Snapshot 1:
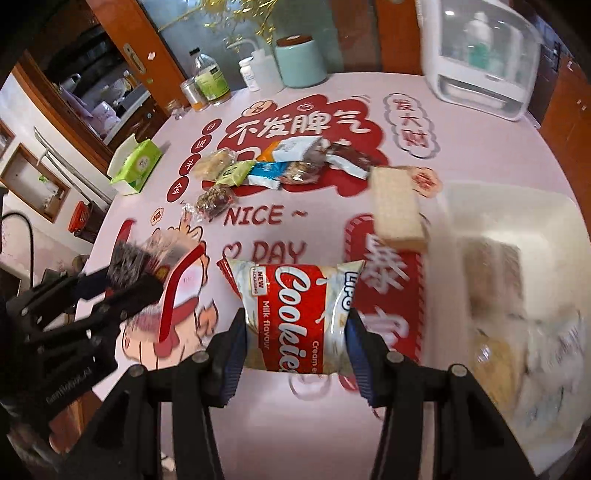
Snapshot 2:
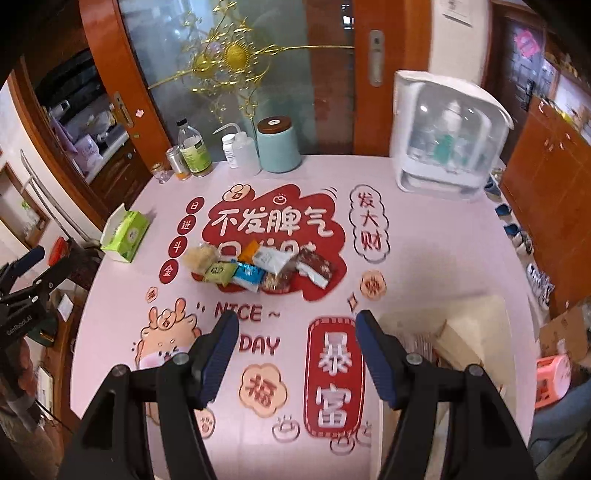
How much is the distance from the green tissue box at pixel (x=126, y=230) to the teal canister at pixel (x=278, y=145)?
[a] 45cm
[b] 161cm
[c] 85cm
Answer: [a] 45cm
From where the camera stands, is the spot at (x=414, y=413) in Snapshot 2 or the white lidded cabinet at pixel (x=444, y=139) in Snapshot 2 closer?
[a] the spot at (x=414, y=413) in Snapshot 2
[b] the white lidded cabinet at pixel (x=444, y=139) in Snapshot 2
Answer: [a] the spot at (x=414, y=413) in Snapshot 2
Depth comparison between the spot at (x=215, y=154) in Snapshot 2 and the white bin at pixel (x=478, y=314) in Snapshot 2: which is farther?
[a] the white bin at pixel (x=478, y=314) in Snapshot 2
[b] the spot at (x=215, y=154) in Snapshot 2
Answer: [b] the spot at (x=215, y=154) in Snapshot 2
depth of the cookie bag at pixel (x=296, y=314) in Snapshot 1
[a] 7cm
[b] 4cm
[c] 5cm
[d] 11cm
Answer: [d] 11cm
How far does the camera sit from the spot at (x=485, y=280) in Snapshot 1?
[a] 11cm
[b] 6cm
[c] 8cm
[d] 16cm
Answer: [d] 16cm
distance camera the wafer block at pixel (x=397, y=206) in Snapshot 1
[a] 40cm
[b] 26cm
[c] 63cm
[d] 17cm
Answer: [b] 26cm
